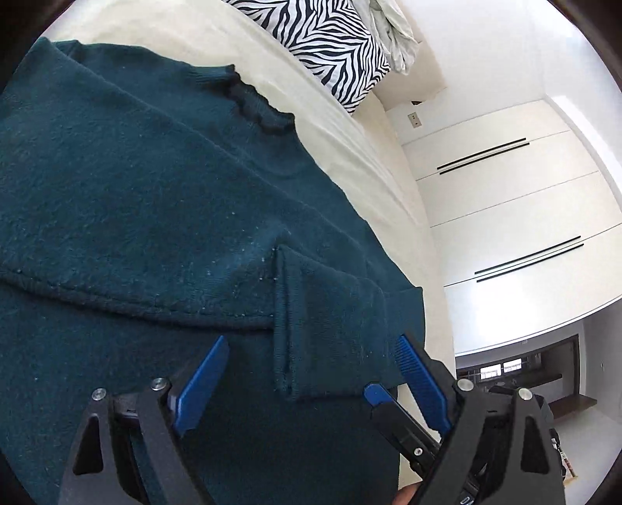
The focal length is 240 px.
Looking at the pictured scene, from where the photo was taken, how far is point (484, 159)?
151.9 centimetres

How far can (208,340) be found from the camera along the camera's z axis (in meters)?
0.112

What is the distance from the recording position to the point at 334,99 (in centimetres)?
47.0

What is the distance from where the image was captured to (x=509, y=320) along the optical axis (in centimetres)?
121.5

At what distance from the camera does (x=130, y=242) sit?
87 millimetres

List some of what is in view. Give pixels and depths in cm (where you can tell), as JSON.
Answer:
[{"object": "cream-covered bed", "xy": [218, 47]}, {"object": "zebra-striped pillow", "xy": [331, 43]}, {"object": "dark teal knitted sweater", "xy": [163, 202], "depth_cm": 10.5}]

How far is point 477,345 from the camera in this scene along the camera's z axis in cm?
134.4

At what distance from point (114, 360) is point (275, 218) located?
0.141 m

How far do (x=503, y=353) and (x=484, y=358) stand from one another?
162 mm

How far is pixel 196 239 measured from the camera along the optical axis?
11.8 cm

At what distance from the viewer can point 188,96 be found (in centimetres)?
13.1

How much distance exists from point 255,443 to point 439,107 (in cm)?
246.0

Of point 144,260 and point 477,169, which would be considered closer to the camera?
point 144,260

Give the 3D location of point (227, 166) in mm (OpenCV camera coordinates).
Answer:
(-58, -71, 148)

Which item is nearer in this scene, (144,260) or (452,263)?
(144,260)

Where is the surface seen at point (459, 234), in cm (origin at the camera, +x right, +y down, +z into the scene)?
(114.9, -27.0, 159.1)

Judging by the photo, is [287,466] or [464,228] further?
[464,228]

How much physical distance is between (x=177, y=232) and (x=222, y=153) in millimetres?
74
